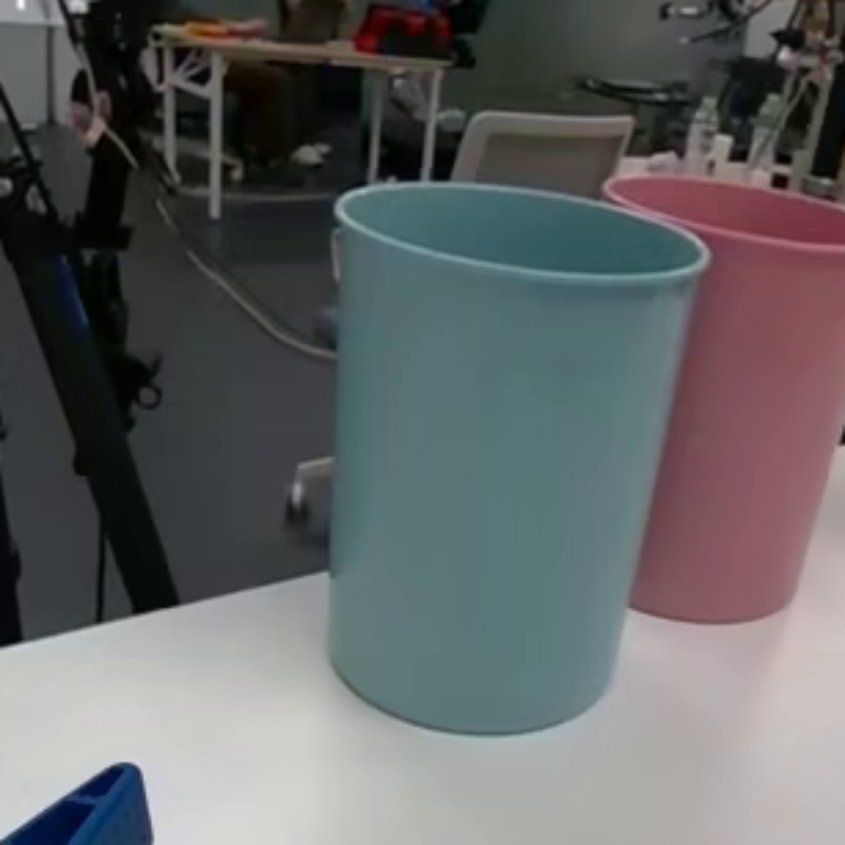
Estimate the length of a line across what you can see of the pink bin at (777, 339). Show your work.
Real size ≈ 23.6 cm
Edge pixels: (752, 187), (780, 610)
Size in the image = √((780 − 752)² + (610 − 187)²) = 424 px
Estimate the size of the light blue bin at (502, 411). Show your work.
Real size ≈ 25.1 cm
Edge pixels: (513, 731), (522, 191)
Size in the image = √((522 − 513)² + (731 − 191)²) = 540 px
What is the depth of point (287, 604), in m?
0.541
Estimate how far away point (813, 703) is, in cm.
53.1
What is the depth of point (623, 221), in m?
0.496
